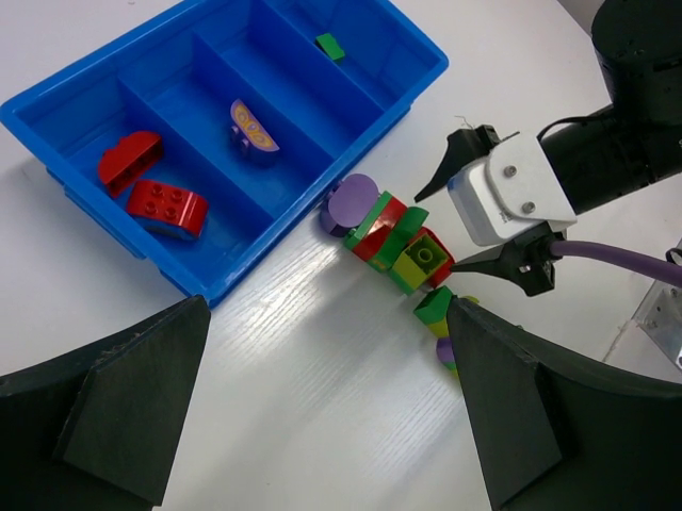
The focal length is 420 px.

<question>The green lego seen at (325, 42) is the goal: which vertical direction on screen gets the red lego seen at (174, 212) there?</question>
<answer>up</answer>
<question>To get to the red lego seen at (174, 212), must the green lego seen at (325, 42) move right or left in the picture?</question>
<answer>left</answer>
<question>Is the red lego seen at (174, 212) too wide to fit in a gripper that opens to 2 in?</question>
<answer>No</answer>
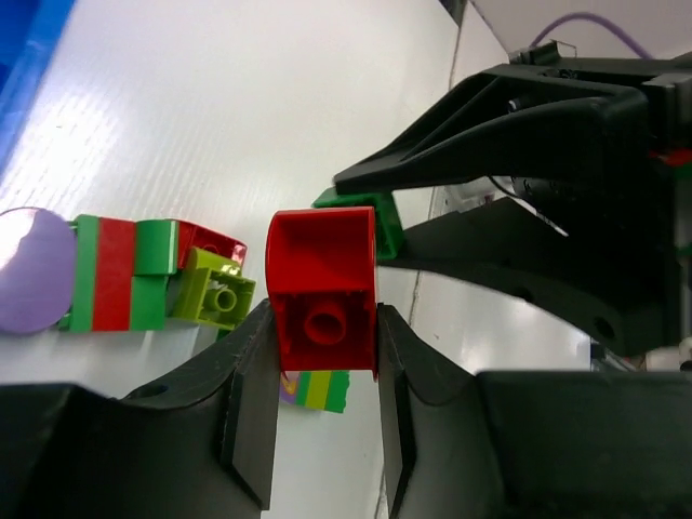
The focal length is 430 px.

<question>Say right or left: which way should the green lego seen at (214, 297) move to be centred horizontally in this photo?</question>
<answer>right</answer>
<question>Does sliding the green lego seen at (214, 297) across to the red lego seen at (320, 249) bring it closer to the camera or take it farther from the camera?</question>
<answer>closer</answer>
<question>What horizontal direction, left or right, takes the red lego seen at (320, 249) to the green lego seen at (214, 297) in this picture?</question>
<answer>left</answer>
